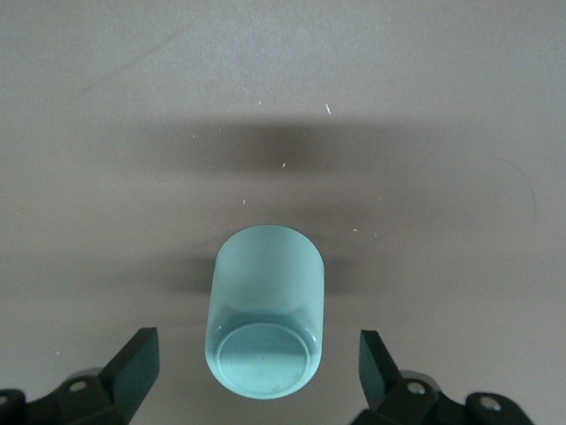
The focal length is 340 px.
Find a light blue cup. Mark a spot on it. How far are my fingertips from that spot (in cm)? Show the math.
Where the fingertips would meet: pixel (262, 338), depth ~ 16.4 cm
Light blue cup: pixel (266, 310), depth ~ 15.8 cm
Ahead = object depth - fingertip depth = 15.8 - 16.4 = -0.6 cm
Right of the fingertips ~ 0.2 cm
Down from the fingertips ~ -1.5 cm
Straight-line distance = sqrt(ahead**2 + right**2 + down**2) = sqrt((-0.6)**2 + 0.2**2 + (-1.5)**2) = 1.6 cm
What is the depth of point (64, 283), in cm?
24.1
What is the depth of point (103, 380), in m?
0.112
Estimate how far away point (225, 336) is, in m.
0.156
